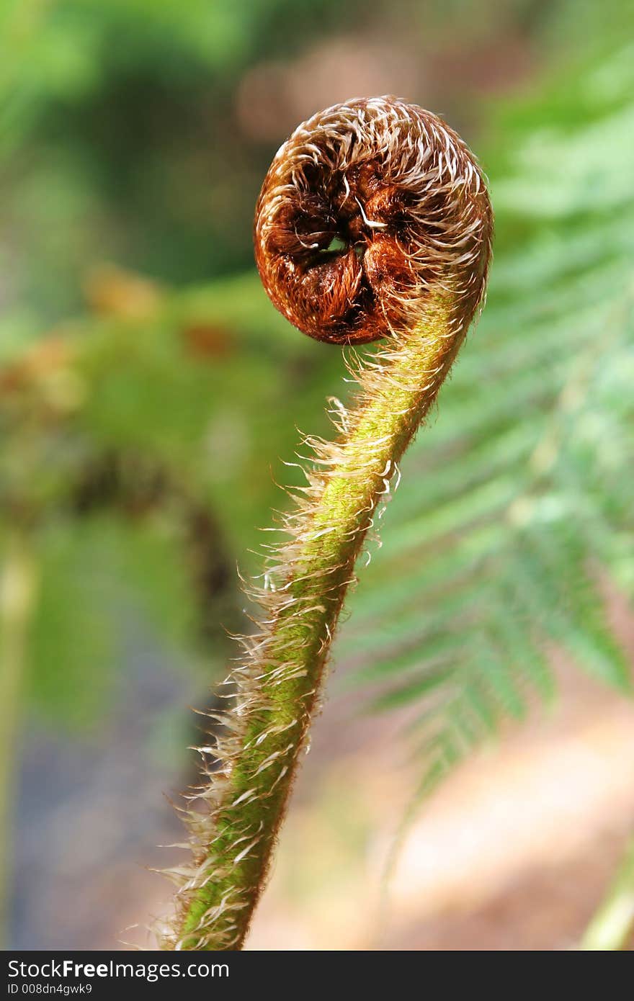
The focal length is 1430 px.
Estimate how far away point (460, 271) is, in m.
0.213
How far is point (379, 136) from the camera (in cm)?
22.4
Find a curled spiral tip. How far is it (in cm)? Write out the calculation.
Location: (371, 221)
Edge pixels: (289, 320), (451, 129)
Span in pixels = sqrt((451 - 289)^2 + (320 - 129)^2) = 250 px
True span ≈ 4.0 cm
Distance from the camera = focal length * true span / span in pixels = 1430 * 4.0 / 250 = 22.9 cm
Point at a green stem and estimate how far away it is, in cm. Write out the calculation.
Location: (302, 634)
Edge pixels: (192, 949), (431, 298)
Span in pixels = sqrt((431 - 192)^2 + (949 - 298)^2) = 693 px
True span ≈ 10.0 cm
Distance from the camera = focal length * true span / span in pixels = 1430 * 10.0 / 693 = 20.6 cm
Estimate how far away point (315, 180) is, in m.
0.234
